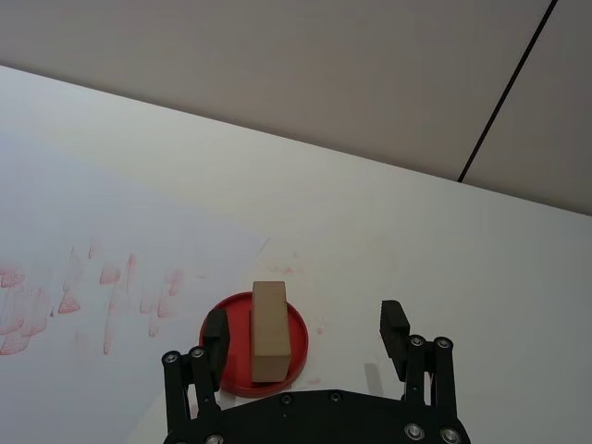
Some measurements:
Q: I'm curious how wide the stamp is.
A: 19 millimeters
Q: Give me a length estimate for the stamp.
(a) 53 millimeters (b) 26 millimeters (c) 7 millimeters (d) 13 millimeters
A: (a)
